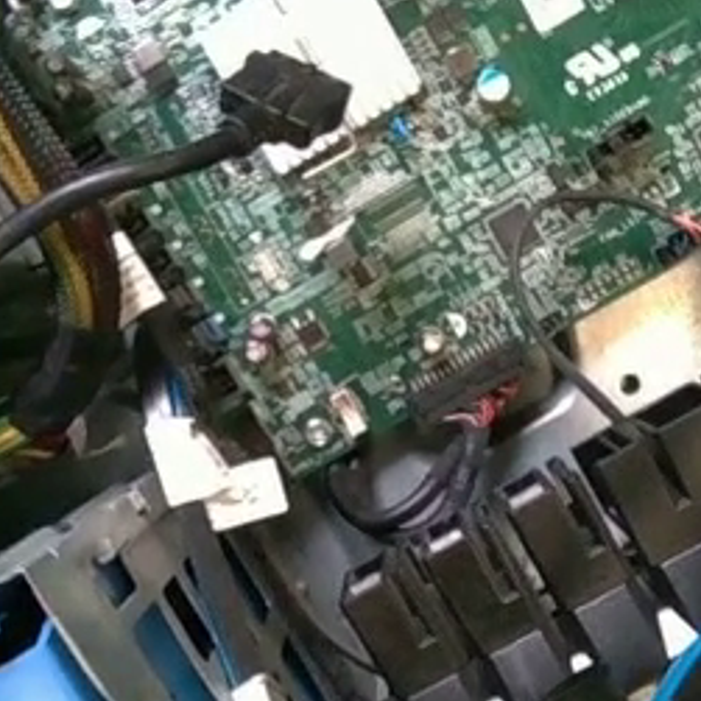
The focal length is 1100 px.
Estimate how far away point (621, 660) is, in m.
0.233
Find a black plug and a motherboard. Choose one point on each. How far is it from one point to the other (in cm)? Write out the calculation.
Black plug: at (286, 101), depth ~ 23.5 cm
Motherboard: at (657, 6), depth ~ 28.3 cm
Difference in the image plane ~ 10.4 cm
Depth difference = 28.3 - 23.5 = 4.8 cm
Straight-line distance = sqrt(difference in the image plane**2 + depth difference**2) = sqrt(10.4**2 + 4.8**2) = 11.5 cm
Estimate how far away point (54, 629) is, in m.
0.182
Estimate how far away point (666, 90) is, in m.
0.287
